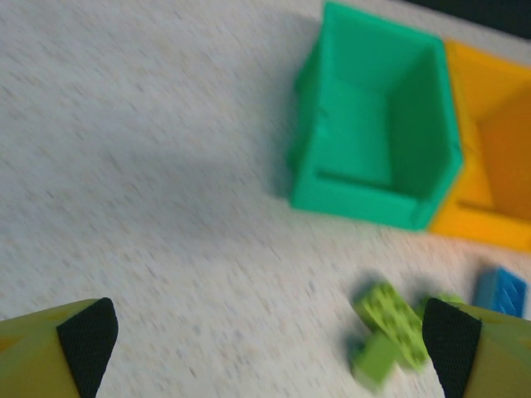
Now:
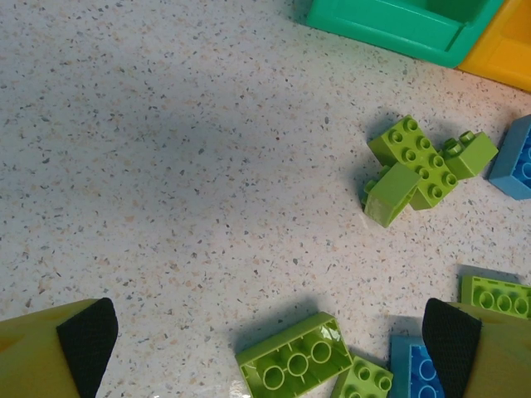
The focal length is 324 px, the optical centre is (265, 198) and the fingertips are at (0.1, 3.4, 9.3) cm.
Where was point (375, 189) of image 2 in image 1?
[361, 362]
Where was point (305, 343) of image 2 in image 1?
out of view
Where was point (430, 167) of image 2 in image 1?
[410, 331]
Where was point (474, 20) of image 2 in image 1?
[431, 198]
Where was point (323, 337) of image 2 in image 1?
out of view
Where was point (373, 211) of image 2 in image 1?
[362, 380]
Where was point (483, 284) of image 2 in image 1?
out of view
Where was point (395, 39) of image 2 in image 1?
[366, 212]
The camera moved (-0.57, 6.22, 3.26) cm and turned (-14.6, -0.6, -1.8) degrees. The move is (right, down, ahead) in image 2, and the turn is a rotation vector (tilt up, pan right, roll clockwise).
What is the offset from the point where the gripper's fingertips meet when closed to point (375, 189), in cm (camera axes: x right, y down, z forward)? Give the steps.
Match in image 1: (361, 362)
Lens distortion: small
Corrected for the turn = (361, 362) rotated by (14.6, 0.6, 1.8) degrees = (353, 271)
Disparity in y = 271 − 189 = 82 px
Pixels from centre = 271 − 198 = 73 px
Depth = (focal length × move down − pixels from centre × move ahead) / disparity = (324 × 6.22 − 73 × 3.26) / 82 = (2015.28 − 237.98) / 82 = 1777.3 / 82 = 21.7 cm
Right of the camera = (x − centre x) × depth / focal length = (375 − 265) × 21.7 / 324 = 7.4 cm
Down from the camera = (y − centre y) × depth / focal length = (189 − 198) × 21.7 / 324 = -0.6 cm
From the fingertips = (right, down, depth) − fingertips = (7.4, -0.6, 21.7) − (0.1, 3.4, 9.3) = (7.3, -4.0, 12.4) cm
Between the fingers? no
